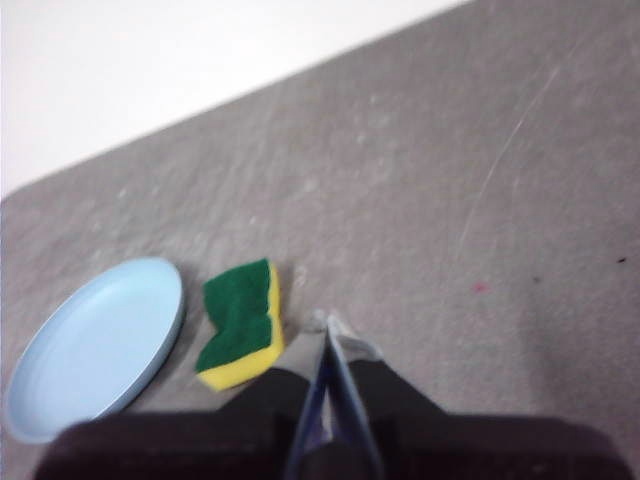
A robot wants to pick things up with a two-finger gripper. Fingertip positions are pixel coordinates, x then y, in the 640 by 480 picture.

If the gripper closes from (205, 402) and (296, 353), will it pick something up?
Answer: No

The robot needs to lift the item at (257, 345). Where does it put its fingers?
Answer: [[204, 335], [295, 310]]

